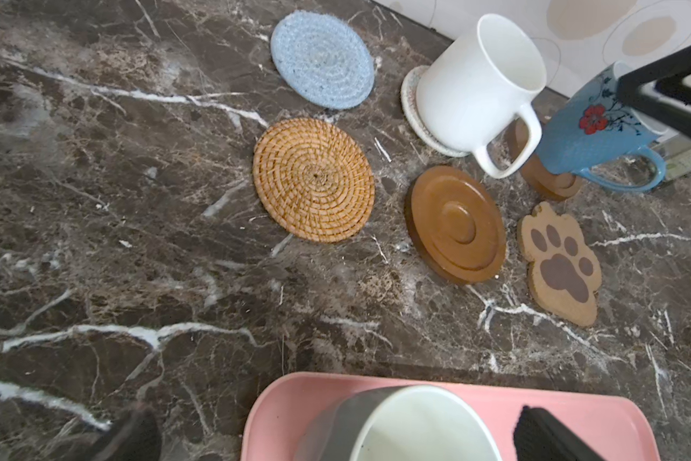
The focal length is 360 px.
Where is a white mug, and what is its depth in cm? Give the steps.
Location: (484, 79)
Opposite edges: (444, 51), (538, 141)
Size in the image = √((538 - 444)² + (141 - 51)²) = 130 px
True size ≈ 11.3 cm
Distance from the camera = focal length · true size / size in the image = 360 · 11.3 / 130 = 31.3 cm
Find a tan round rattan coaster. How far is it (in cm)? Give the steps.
Location: (312, 172)
Opposite edges: (313, 119), (313, 240)
Size in the image = 240 - 119 = 121 px
True size ≈ 10.3 cm
Distance from the camera = focal length · true size / size in the image = 360 · 10.3 / 121 = 30.6 cm
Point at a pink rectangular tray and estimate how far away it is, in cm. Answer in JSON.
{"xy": [606, 420], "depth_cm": 33.5}
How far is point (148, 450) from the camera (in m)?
0.087
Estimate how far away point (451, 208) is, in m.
0.346
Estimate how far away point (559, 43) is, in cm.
50.9
